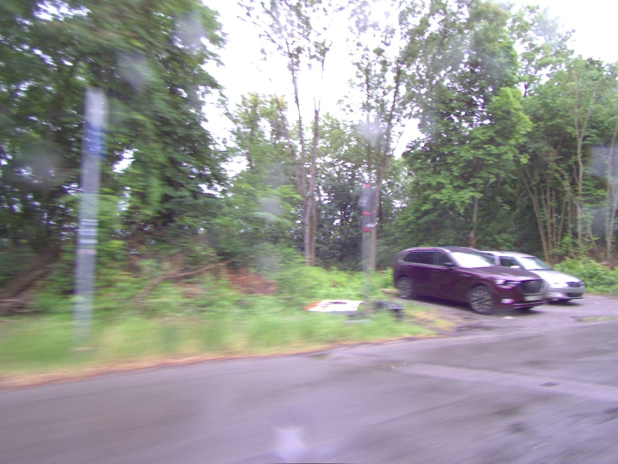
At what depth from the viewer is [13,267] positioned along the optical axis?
1132 centimetres

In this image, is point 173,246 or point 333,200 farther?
point 333,200

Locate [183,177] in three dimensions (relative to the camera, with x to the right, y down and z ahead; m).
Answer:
(-5.22, -2.17, 15.92)

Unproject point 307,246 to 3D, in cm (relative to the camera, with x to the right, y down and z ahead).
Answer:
(-12, 97, 2596)

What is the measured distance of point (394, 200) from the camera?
3985cm

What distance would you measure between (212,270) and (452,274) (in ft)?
25.1

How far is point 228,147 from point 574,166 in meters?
23.1

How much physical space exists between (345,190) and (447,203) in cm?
1011

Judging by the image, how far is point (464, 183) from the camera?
94.2 feet

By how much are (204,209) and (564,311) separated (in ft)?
49.4

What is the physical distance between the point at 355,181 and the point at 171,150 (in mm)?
21091

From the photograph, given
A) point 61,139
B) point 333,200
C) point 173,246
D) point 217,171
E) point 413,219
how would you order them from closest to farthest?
point 173,246 → point 217,171 → point 61,139 → point 413,219 → point 333,200

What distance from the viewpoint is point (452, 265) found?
11.0 m

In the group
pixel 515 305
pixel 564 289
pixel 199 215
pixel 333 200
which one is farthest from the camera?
pixel 333 200

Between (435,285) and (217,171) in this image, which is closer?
(435,285)

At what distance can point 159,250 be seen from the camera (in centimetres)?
1335

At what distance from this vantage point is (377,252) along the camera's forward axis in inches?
1205

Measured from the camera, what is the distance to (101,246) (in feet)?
33.5

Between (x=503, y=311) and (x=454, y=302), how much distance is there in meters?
1.78

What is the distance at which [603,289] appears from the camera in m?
15.3

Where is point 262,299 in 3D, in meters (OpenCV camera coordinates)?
(-1.23, 1.73, 10.10)

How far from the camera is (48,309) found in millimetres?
7757
